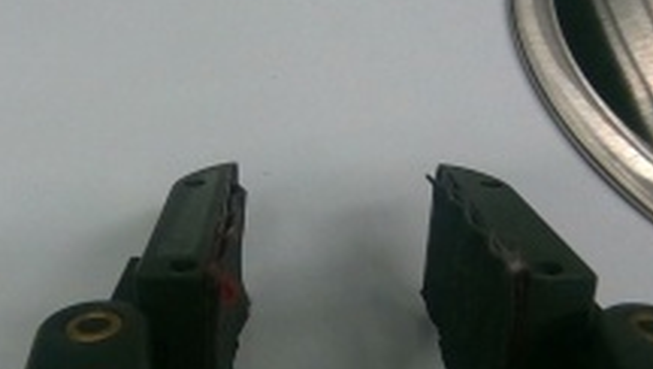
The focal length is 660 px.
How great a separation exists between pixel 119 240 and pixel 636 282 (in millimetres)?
93

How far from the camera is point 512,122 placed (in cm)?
14.0

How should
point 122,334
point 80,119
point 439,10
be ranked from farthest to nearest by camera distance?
point 439,10, point 80,119, point 122,334

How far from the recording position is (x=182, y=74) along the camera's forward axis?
0.141 m

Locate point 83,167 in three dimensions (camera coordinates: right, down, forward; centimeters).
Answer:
(-4.8, -0.3, 12.6)

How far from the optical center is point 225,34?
0.487ft

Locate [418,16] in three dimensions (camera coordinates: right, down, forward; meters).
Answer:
(0.021, -0.039, 0.155)

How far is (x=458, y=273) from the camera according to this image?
0.086 meters

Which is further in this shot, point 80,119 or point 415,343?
point 80,119

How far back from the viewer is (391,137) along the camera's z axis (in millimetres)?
135

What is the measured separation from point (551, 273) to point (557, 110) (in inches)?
3.02

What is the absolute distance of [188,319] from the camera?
0.065 metres

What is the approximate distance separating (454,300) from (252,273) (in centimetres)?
4.2

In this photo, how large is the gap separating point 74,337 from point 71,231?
6.4cm

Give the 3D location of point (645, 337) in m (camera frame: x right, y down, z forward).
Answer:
(0.031, 0.015, 0.066)

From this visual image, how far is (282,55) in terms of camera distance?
5.73 inches

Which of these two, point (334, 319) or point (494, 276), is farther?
point (334, 319)

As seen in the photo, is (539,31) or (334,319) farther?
(539,31)

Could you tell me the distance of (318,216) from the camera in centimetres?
12.4

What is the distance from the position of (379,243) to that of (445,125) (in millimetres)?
32

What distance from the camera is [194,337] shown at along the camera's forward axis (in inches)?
2.57

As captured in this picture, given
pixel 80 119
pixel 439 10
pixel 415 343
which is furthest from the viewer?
pixel 439 10
